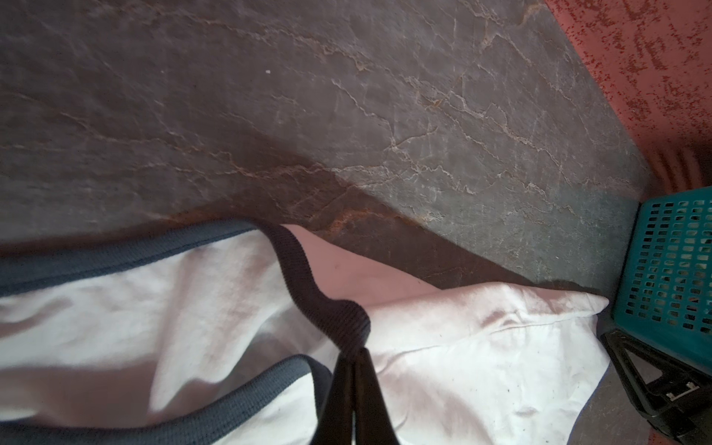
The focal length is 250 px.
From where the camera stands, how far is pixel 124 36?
4.37 inches

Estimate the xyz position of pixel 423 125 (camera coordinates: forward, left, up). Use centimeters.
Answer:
(19.1, -5.4, 6.8)

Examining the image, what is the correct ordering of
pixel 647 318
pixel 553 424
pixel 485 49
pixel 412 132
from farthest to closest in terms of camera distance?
1. pixel 647 318
2. pixel 553 424
3. pixel 485 49
4. pixel 412 132

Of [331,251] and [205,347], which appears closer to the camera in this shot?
[205,347]

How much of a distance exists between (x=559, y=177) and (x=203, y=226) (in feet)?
1.163

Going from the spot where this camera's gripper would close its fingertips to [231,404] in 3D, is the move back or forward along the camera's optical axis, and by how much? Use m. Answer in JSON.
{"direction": "forward", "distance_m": 0.033}

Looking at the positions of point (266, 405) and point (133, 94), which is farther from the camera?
point (266, 405)

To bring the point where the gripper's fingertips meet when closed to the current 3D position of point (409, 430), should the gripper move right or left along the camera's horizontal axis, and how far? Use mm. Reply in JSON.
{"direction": "right", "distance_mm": 45}

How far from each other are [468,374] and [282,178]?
232mm

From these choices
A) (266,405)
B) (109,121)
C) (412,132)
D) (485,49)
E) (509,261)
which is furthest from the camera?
(509,261)

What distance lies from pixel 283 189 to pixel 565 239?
33.8 centimetres

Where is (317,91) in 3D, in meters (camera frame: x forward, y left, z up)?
(0.152, 0.022, 0.074)

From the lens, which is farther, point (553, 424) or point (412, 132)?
point (553, 424)

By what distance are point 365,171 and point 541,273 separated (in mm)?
250

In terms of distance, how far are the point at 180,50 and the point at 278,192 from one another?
0.254ft

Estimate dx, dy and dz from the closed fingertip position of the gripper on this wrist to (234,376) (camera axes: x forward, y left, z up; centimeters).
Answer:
(4.1, 6.4, -2.8)

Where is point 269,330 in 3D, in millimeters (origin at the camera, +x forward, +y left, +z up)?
(142, 48, -58)

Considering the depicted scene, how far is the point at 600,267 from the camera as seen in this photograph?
1.157 feet

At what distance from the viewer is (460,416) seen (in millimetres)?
228

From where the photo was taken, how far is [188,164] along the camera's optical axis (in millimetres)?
125

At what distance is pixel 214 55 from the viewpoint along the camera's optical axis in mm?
127

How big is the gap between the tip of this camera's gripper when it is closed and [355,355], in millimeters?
11

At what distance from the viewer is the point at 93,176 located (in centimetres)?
10.9

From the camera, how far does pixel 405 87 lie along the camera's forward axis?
0.596 ft

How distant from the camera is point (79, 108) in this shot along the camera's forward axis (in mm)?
106

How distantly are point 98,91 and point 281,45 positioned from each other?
0.087 meters

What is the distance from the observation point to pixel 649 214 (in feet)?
1.266
